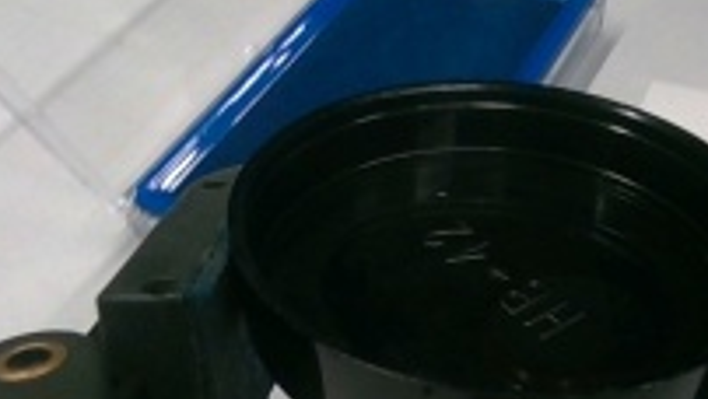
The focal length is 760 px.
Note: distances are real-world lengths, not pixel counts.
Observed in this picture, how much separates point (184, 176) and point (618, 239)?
157mm

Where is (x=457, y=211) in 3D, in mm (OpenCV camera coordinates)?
(12, 1, 87)

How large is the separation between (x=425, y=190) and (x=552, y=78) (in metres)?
0.15

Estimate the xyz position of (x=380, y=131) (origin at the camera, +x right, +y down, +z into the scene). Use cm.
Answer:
(0.3, -0.8, 8.8)

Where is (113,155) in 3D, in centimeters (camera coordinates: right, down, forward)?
(-7.5, -1.3, 25.3)

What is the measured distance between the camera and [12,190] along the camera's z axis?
0.821 feet

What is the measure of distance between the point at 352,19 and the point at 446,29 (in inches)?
1.25

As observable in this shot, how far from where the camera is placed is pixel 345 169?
8.8 centimetres

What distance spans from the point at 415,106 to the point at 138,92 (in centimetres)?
20.1

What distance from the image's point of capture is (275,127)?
0.23 m

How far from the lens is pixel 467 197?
88 mm

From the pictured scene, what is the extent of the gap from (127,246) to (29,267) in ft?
0.09

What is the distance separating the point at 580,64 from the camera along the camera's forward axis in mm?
243

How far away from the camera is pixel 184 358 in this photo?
0.07m

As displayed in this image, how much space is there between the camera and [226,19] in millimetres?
291

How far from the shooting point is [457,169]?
3.48 inches

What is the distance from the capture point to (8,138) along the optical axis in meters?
0.27
